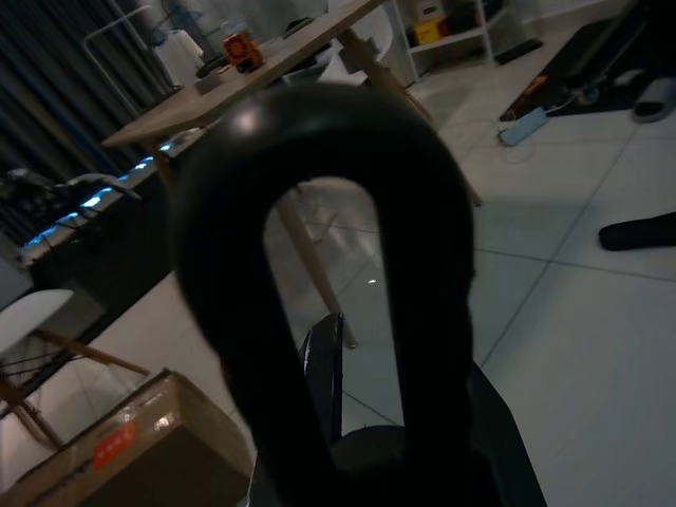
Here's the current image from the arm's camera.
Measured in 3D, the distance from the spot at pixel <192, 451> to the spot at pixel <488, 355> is 66.0 cm.
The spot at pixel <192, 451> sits 86.2 cm from the camera.
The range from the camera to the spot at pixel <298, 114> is 5.9 cm.
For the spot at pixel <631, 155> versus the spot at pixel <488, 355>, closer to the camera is the spot at pixel <488, 355>.
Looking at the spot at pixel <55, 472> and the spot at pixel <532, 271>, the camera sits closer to the spot at pixel <55, 472>.
